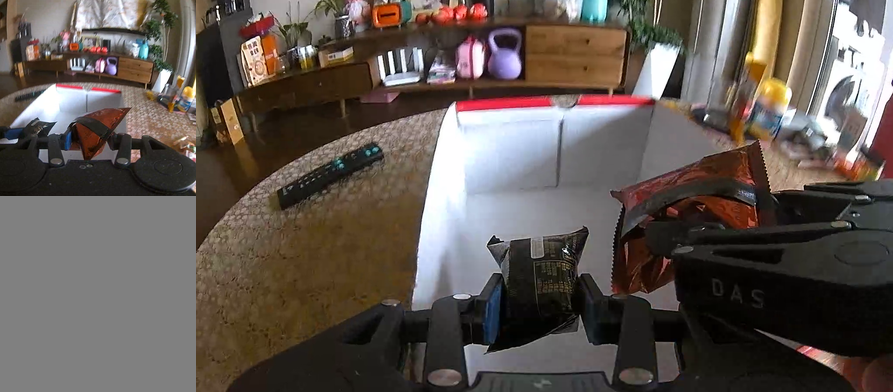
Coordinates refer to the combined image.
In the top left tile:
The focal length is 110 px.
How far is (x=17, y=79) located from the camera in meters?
1.895

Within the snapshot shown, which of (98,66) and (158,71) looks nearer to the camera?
(158,71)

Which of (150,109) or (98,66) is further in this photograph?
(98,66)

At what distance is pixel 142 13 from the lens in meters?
1.211

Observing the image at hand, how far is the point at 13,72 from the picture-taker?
2222 millimetres

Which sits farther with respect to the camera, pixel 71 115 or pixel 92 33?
pixel 92 33

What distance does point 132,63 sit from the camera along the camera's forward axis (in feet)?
4.718

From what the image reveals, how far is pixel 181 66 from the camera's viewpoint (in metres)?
1.204

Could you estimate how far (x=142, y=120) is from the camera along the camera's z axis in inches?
14.29

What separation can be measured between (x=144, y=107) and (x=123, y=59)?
1.182m

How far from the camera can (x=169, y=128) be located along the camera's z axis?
32.7 centimetres

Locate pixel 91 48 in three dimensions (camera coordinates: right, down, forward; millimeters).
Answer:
(-90, -744, 1592)

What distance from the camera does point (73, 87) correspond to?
0.328m

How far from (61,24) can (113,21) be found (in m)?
0.966

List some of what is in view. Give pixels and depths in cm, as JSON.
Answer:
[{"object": "crumpled orange-brown snack packet", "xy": [96, 128], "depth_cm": 11.0}, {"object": "black packet", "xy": [39, 127], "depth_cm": 17.7}]

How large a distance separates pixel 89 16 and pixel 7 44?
2114 millimetres

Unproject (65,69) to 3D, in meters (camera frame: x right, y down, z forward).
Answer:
(-0.549, -0.496, 1.810)

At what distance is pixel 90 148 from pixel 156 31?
1672 mm
